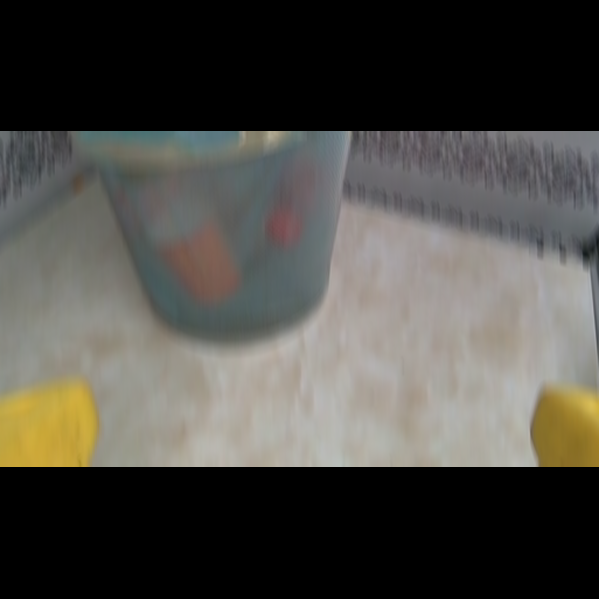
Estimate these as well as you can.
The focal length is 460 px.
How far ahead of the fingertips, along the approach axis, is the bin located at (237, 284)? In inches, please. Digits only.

11.1

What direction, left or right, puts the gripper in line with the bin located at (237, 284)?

left

